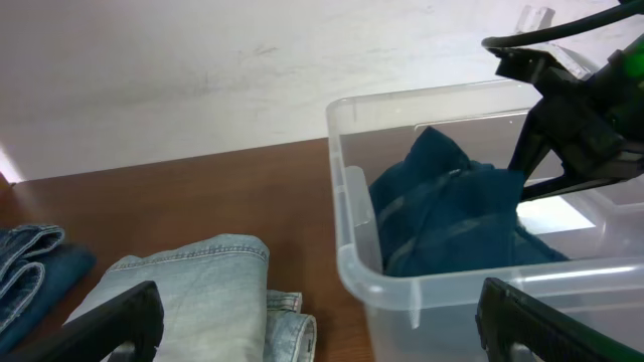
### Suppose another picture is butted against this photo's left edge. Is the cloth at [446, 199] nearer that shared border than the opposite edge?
no

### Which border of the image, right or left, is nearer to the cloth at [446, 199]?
right

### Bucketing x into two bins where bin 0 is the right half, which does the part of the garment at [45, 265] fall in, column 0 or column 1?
column 1

